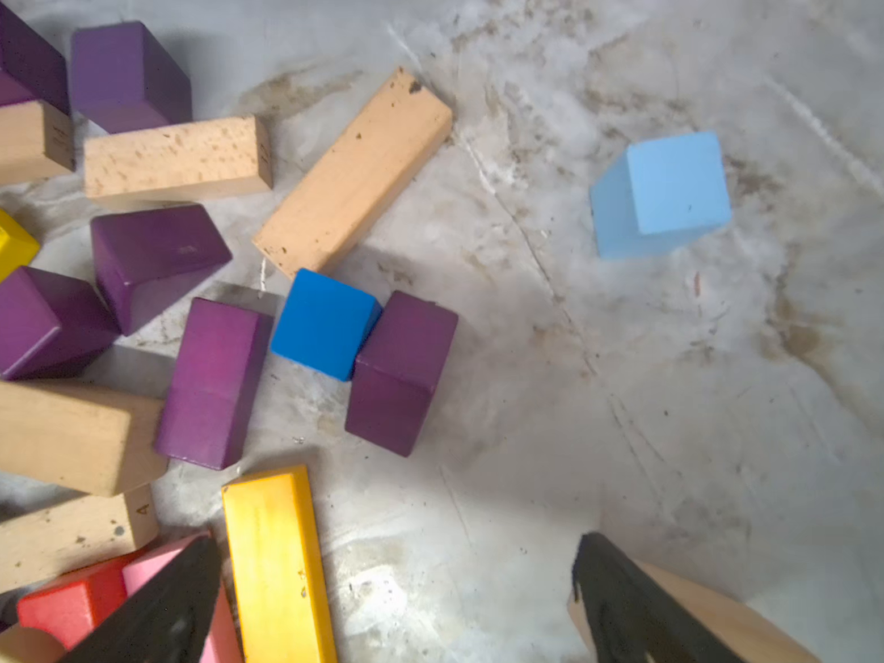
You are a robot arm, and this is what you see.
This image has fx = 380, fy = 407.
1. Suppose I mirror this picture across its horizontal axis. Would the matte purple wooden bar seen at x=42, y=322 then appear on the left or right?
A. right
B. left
B.
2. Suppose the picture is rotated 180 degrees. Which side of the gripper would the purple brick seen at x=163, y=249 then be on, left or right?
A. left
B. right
B.
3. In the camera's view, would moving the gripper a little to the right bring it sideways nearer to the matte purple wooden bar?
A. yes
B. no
B.
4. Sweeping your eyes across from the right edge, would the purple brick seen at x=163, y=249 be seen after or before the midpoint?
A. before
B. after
B.
